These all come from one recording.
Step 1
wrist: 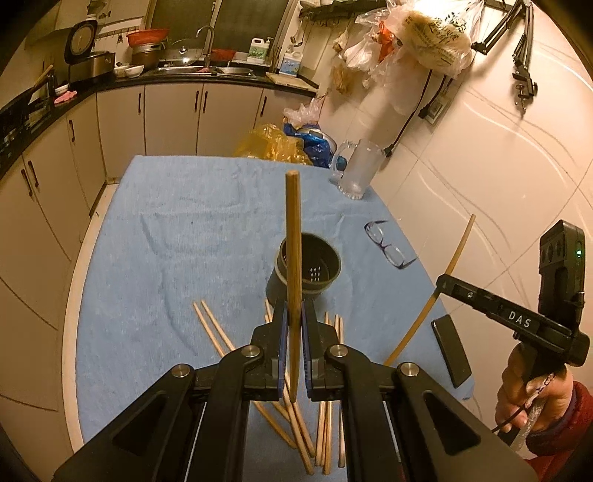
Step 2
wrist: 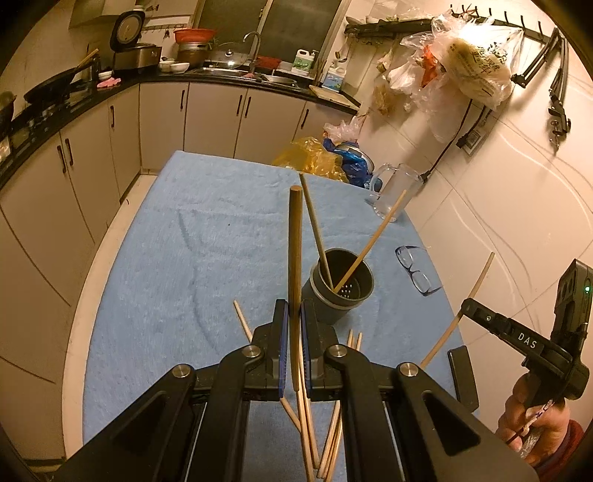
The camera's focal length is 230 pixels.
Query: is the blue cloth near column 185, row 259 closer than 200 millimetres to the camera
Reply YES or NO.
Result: NO
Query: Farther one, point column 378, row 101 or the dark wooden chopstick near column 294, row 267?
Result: I think point column 378, row 101.
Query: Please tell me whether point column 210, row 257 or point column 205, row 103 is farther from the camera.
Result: Point column 205, row 103 is the farther one.
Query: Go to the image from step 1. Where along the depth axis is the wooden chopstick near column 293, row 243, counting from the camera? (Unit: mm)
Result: I'd estimate 100 millimetres.
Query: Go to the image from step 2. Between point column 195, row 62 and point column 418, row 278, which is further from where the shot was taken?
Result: The farther one is point column 195, row 62.
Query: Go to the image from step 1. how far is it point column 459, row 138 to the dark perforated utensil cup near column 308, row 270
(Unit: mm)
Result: Around 597 millimetres, point to point.
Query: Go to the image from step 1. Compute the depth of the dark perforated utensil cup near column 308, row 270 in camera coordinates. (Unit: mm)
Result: I'd estimate 323 millimetres.
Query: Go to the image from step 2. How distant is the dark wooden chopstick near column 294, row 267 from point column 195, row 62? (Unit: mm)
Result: roughly 1779 millimetres
